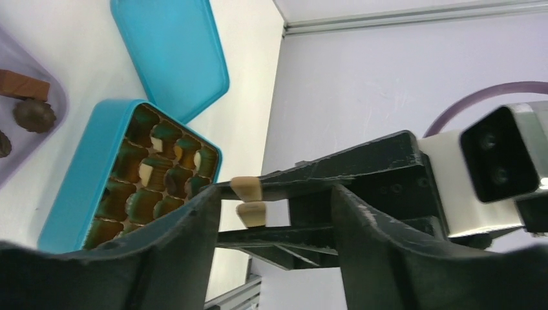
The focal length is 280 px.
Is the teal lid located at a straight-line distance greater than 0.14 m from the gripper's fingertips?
Yes

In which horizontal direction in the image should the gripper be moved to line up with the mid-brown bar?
left

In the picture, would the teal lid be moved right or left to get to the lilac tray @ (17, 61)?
left

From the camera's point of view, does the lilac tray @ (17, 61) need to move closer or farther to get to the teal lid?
farther

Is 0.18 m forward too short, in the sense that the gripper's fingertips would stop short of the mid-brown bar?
No

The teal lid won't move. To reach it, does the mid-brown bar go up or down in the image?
up

